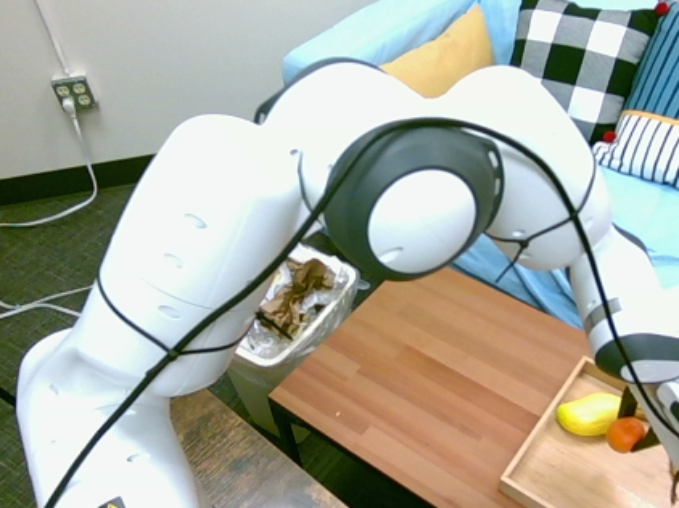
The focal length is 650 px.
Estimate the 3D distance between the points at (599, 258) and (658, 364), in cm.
20.4
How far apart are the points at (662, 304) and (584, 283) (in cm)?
9.4
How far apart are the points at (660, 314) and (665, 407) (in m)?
0.198
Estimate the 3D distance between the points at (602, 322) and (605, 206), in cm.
22.1
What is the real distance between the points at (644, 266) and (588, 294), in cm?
7.4
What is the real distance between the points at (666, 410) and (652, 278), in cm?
19.5
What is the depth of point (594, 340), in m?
0.731
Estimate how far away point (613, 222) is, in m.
0.548
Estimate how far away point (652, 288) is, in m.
0.729
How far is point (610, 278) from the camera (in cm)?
73.8
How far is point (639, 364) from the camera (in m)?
0.694
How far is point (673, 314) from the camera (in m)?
0.689
